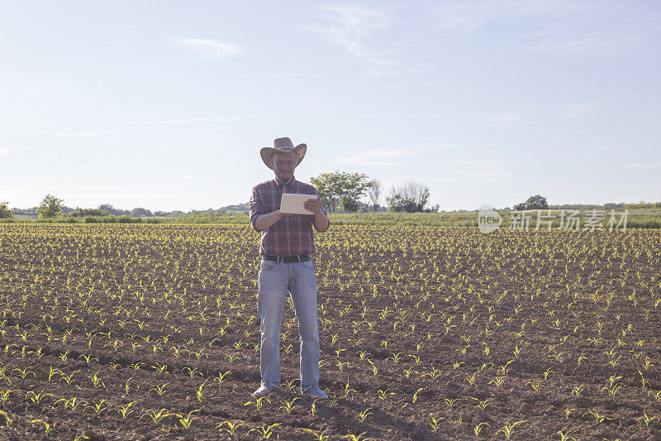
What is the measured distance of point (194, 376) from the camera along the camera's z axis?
5.04 meters

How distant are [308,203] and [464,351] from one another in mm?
3103

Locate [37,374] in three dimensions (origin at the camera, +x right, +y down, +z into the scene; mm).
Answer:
(-3041, 1596, 4922)

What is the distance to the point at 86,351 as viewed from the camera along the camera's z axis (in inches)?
223

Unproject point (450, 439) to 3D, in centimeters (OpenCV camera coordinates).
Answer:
(94, 172, 372)

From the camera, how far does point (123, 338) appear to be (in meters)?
6.32

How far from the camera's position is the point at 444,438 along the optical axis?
3.76 metres

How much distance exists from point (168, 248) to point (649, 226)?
2438 cm

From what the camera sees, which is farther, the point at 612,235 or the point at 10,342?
the point at 612,235

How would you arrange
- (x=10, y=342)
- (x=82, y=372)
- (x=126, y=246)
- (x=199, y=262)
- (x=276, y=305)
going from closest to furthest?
1. (x=276, y=305)
2. (x=82, y=372)
3. (x=10, y=342)
4. (x=199, y=262)
5. (x=126, y=246)

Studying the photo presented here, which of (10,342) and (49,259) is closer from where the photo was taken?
(10,342)

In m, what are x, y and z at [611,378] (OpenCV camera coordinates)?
(2.92, 1.64, 4.93)

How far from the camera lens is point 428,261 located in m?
13.1

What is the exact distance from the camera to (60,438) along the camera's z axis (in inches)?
143

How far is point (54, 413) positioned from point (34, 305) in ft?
15.3

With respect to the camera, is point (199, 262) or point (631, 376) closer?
point (631, 376)

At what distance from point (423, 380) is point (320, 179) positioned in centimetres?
6614

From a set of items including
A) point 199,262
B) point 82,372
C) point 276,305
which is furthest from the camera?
point 199,262

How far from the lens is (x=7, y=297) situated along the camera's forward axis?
8.55 m

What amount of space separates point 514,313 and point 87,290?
789 cm

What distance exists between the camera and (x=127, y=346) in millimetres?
5902

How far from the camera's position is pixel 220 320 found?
7066 millimetres

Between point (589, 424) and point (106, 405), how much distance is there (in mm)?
4202
